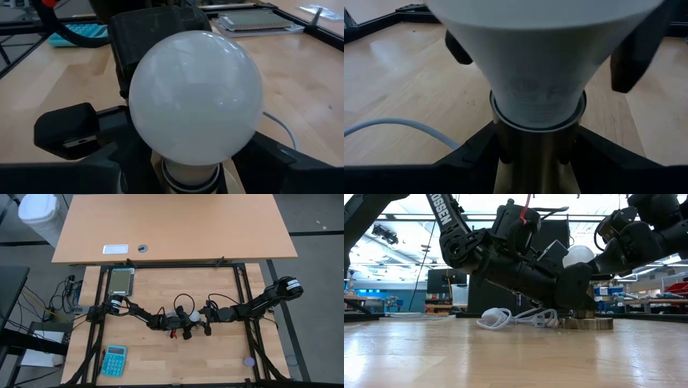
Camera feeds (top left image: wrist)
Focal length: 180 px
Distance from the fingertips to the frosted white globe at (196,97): 51 mm.
